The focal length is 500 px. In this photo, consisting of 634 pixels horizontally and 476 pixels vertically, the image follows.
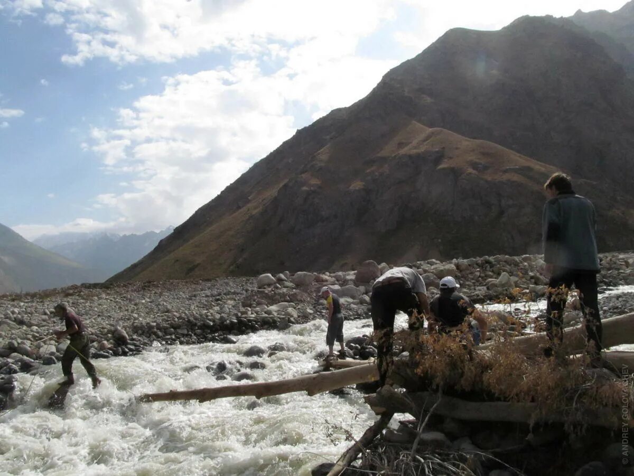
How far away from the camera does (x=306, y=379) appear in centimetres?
864

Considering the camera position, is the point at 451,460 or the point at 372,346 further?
the point at 372,346

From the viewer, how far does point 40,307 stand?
27641 millimetres

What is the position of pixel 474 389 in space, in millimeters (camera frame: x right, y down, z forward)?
(2159, 2069, 6879)

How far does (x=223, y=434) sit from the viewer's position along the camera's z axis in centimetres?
988

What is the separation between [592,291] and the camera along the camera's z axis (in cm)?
651

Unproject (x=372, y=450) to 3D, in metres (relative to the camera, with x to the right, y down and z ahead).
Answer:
(0.73, 2.83, 6.68)

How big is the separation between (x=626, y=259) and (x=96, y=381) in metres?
37.0

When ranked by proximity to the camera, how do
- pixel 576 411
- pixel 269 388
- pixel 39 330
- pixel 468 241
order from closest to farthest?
pixel 576 411, pixel 269 388, pixel 39 330, pixel 468 241

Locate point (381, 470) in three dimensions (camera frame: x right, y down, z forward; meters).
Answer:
(0.77, 2.78, 6.00)

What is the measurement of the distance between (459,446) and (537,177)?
76.1 m

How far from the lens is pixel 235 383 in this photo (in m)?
13.4

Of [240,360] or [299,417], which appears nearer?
[299,417]

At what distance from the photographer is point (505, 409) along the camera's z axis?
6375mm

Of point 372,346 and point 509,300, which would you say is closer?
point 509,300

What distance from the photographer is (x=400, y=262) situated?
68625mm

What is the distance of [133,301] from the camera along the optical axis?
30984mm

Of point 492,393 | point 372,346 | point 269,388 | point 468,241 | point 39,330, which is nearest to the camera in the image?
point 492,393

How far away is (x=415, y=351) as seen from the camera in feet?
23.2

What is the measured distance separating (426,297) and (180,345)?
44.4 feet

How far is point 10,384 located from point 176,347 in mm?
6687

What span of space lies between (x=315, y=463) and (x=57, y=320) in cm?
1850

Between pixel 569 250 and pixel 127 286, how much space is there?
44.3 meters
